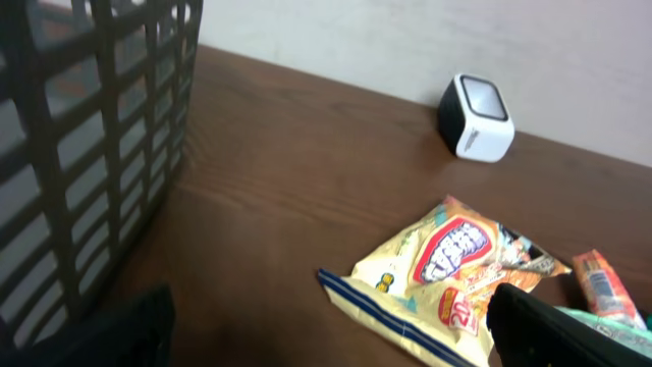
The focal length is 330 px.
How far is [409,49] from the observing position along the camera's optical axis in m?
0.55

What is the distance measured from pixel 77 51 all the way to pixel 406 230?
26.2 cm

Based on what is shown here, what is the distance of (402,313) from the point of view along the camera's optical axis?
22.3 centimetres

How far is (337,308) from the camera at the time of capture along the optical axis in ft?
0.85

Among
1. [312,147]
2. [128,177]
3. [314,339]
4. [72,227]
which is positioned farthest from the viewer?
[312,147]

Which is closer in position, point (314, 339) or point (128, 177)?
point (128, 177)

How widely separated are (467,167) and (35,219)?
479 millimetres

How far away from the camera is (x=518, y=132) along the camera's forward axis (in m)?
0.64

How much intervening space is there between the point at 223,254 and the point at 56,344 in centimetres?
21.3

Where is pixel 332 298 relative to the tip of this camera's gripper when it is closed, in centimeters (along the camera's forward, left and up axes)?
(16.5, -0.4, -5.6)

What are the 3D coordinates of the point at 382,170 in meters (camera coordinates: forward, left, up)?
(0.419, -0.068, 0.017)

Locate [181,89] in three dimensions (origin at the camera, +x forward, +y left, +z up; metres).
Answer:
(0.226, 0.101, 0.065)

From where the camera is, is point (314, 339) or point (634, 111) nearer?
point (314, 339)

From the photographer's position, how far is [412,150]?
47.7 cm

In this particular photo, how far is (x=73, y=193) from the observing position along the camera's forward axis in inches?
5.22

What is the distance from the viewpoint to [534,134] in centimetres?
64.9

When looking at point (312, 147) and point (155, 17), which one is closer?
point (155, 17)

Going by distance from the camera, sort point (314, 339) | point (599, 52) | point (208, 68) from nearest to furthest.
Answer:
point (314, 339) < point (208, 68) < point (599, 52)

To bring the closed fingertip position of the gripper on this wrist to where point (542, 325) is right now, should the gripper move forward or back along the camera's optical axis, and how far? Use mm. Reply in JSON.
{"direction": "back", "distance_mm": 24}

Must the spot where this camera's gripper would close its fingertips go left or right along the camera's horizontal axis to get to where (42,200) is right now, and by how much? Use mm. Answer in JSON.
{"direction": "left", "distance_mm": 99}

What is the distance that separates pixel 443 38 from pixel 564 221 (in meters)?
0.33

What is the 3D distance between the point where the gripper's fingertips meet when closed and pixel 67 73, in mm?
111

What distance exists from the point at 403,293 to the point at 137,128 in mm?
224

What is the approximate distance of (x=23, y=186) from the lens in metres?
0.10

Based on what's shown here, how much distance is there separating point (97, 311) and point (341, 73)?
49.2 cm

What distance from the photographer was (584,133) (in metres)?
0.64

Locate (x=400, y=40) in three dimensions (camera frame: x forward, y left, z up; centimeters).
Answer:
(54.4, -12.0, 23.7)
